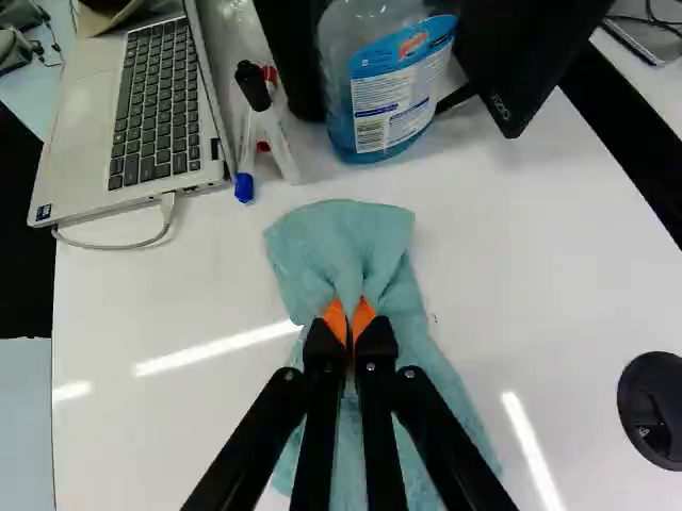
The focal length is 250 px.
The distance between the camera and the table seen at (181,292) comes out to 238mm.
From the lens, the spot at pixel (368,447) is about 92mm away.
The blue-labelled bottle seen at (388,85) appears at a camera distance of 191mm.
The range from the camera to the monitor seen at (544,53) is 167mm.
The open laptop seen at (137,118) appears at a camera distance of 291mm.
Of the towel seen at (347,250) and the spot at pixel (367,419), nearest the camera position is the spot at pixel (367,419).
